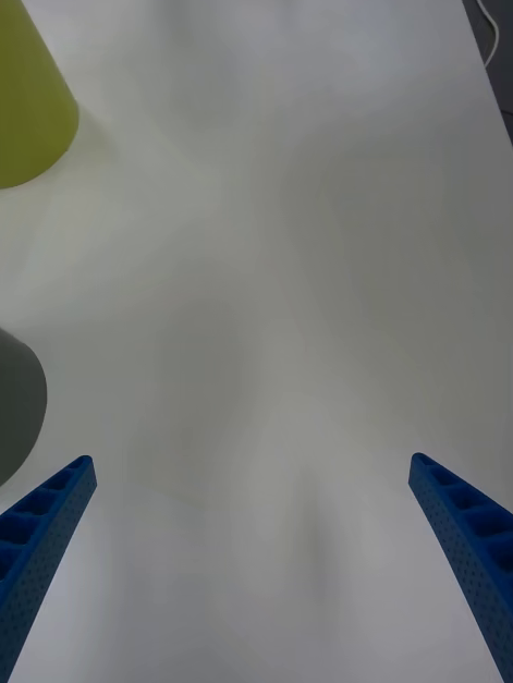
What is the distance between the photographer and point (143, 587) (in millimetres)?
310

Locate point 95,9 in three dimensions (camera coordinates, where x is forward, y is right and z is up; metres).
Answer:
(0.572, -0.216, 0.445)

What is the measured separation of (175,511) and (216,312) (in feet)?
0.549

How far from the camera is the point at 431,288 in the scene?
1.158 ft

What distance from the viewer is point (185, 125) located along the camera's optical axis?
467 mm

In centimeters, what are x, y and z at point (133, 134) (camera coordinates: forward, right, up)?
(47.6, -13.7, 23.1)

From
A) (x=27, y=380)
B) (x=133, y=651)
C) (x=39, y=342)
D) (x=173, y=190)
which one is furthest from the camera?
(x=173, y=190)

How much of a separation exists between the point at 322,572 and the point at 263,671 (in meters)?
0.073

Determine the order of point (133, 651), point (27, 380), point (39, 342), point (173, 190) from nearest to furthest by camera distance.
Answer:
point (133, 651)
point (27, 380)
point (39, 342)
point (173, 190)

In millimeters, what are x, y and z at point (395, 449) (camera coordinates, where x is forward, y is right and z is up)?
(314, 103, -80)

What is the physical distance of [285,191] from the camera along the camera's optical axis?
413 mm

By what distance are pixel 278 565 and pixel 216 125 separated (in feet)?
1.395

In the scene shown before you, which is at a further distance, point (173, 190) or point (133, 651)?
point (173, 190)

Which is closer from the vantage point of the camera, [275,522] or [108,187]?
[275,522]

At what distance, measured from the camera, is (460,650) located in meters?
0.265

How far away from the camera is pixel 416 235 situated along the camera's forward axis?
372 mm

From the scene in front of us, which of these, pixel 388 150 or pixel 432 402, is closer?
pixel 432 402

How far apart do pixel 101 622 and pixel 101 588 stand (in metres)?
0.022

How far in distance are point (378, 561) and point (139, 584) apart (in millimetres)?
173

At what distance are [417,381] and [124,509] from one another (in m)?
0.248

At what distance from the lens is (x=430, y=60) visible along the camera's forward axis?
1.437 ft

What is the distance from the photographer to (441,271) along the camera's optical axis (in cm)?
35.7

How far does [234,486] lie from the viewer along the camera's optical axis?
0.324m
